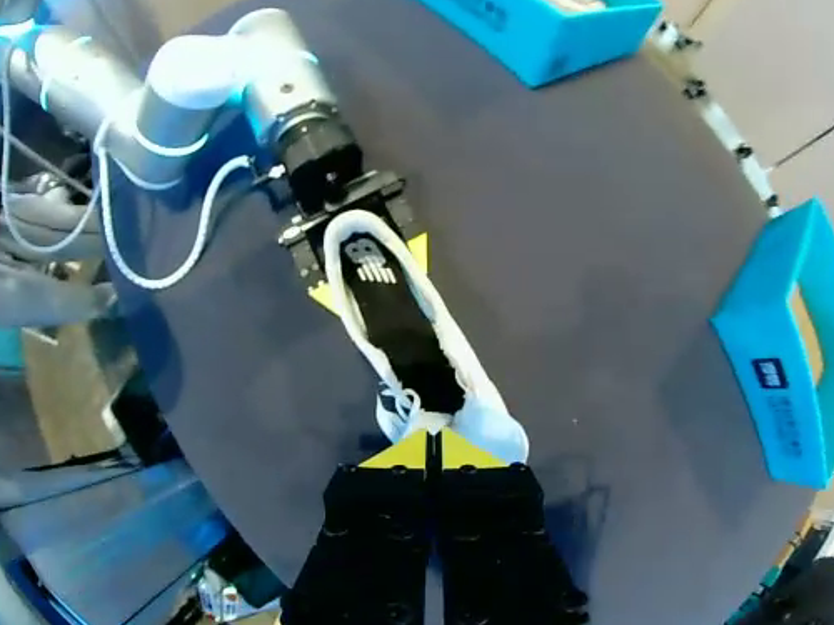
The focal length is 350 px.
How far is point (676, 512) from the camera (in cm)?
33.1
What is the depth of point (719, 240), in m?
0.404
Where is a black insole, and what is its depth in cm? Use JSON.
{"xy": [399, 329], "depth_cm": 31.3}
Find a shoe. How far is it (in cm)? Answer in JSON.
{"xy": [436, 387], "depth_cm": 29.2}
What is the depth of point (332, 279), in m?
0.272
